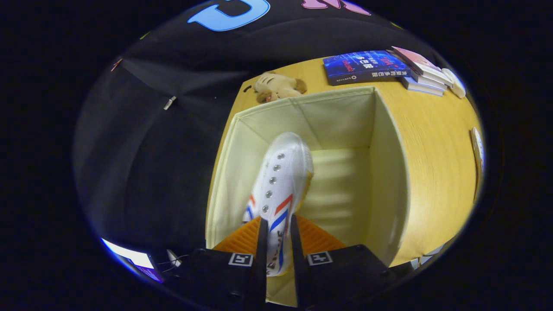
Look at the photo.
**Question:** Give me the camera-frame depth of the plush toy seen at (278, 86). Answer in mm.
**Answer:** 365 mm.

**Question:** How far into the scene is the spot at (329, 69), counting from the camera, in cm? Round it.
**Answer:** 33 cm.

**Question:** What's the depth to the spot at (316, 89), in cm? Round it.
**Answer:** 37 cm.

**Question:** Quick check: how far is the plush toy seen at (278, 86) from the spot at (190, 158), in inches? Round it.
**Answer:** 26 in.

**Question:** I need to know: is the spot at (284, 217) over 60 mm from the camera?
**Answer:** Yes.

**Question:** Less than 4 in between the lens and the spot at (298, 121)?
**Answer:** No.

